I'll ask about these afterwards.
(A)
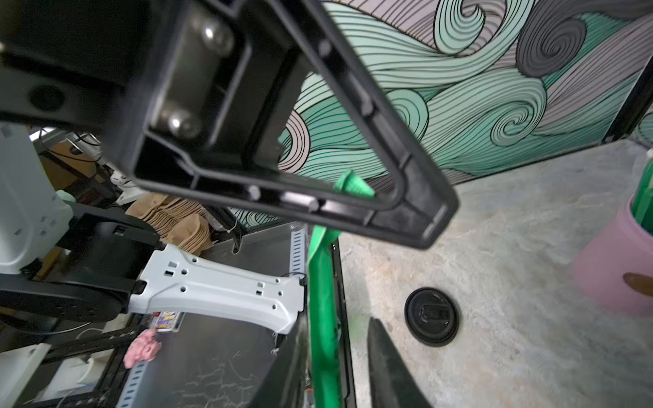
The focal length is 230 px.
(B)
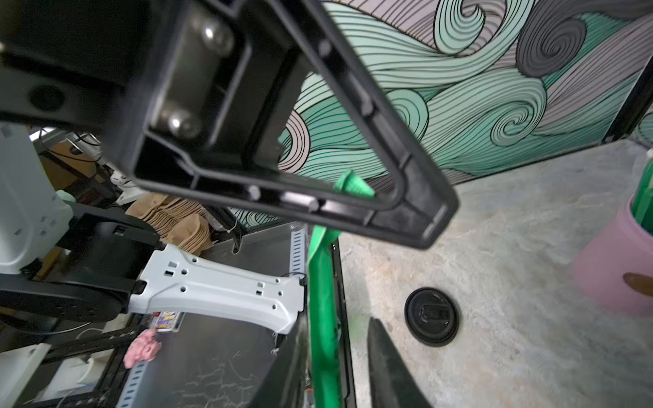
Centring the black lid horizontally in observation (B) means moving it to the left.
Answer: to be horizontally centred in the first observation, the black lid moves left.
